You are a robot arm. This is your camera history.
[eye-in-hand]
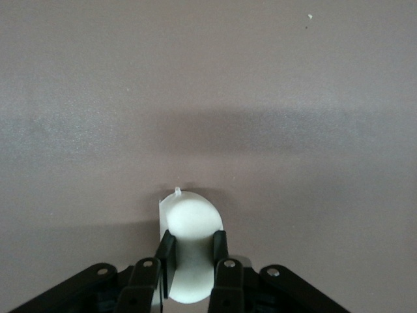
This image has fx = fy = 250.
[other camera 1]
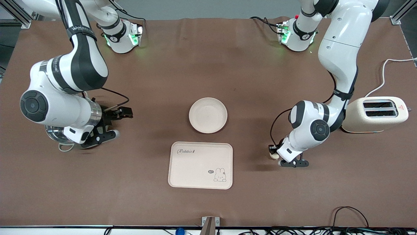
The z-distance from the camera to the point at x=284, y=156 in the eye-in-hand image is 18 centimeters.
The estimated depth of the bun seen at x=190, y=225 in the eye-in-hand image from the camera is 15 centimeters.
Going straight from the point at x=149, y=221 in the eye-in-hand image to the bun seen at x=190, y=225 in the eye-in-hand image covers 4 centimeters.
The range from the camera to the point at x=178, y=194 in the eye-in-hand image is 17 centimeters.
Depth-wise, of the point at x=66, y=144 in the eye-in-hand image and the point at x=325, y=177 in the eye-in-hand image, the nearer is the point at x=66, y=144 in the eye-in-hand image.
